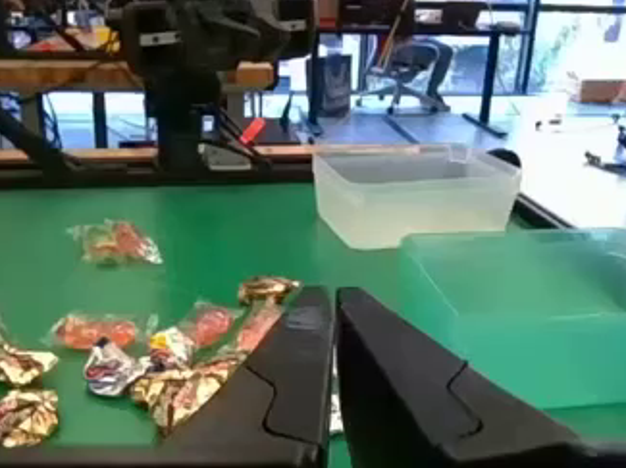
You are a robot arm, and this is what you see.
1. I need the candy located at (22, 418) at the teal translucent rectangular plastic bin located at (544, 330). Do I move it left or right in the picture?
right
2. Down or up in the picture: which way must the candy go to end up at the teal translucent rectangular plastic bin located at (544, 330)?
up
